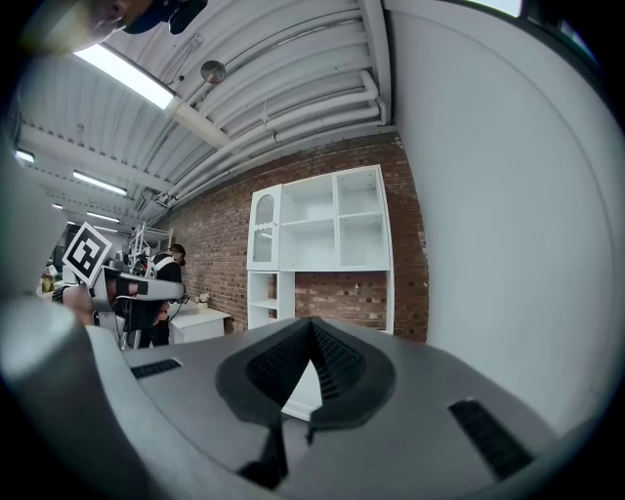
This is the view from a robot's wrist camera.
Of the two, the spot at pixel (236, 167) and the spot at pixel (356, 218), which one is farther back? -> spot at pixel (236, 167)
From where this photo was taken, how far away is the spot at pixel (372, 117)? Use feet. Digits only. -> 3.3
Calculate the distance from the spot at pixel (236, 167) to the spot at pixel (406, 168). Use feet. Digits only. -> 5.9
Am I right that the spot at pixel (237, 156) is closer to the camera than the spot at pixel (200, 215), or not? -> yes
Between the spot at pixel (406, 168) and the spot at pixel (191, 277), which is at greater depth? -> spot at pixel (191, 277)
